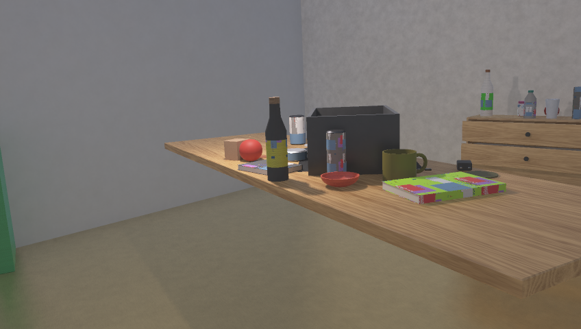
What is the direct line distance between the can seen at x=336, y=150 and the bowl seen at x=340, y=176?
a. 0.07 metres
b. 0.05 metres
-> a
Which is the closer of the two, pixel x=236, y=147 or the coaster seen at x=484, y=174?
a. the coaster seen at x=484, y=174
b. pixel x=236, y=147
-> a
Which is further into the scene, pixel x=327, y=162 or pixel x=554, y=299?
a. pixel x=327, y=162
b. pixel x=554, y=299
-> b
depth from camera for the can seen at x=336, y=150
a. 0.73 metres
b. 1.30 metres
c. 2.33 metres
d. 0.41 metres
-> b
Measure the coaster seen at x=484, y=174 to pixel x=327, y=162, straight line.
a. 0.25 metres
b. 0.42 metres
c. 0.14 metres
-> b
